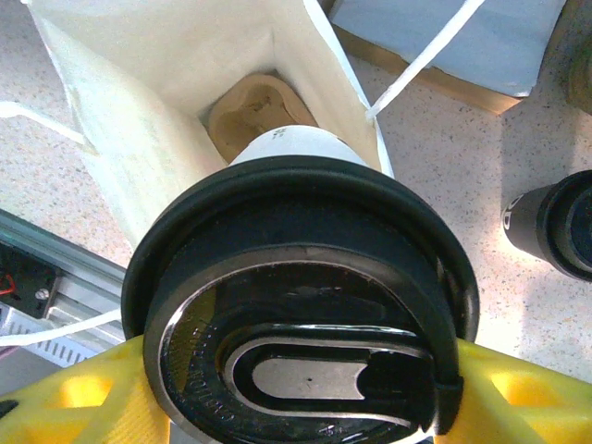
Query: What's the z-distance of the spot at pixel 546,235 from the camera (inches)?
Result: 11.1
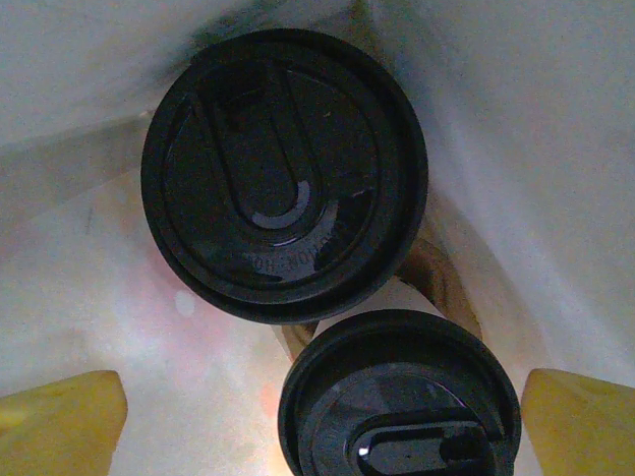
Query: What's the z-distance of the spot at pixel 177,125 from the camera (inches)?
Result: 4.3
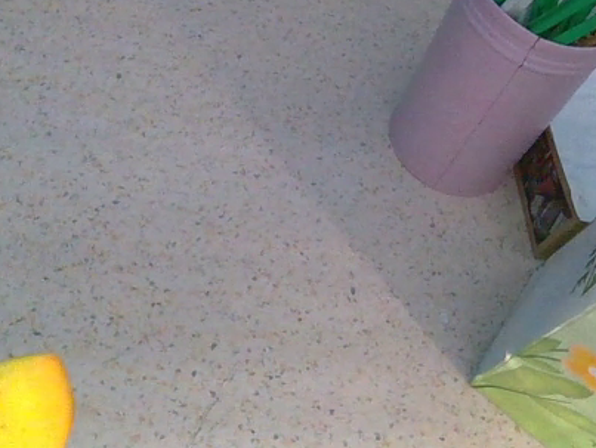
Query: What's the z-distance of the spot at pixel 181,62 from the camera (inches)?
Result: 17.7
